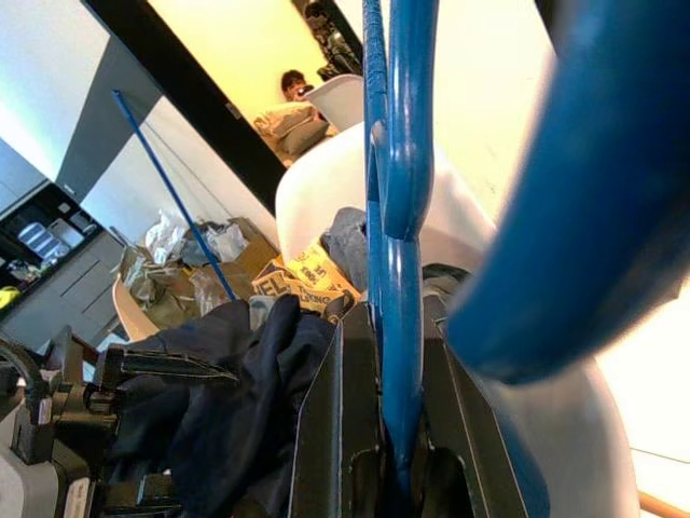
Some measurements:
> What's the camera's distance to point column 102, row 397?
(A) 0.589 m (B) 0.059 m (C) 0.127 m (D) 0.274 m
D
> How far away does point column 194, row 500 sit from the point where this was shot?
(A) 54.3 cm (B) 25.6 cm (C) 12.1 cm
B
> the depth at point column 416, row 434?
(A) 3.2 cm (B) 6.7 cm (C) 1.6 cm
B
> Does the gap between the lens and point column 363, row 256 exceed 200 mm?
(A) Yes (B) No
A
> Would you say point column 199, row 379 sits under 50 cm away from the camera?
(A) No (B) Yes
B
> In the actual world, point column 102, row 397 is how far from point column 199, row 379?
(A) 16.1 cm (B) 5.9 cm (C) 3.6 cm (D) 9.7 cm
B
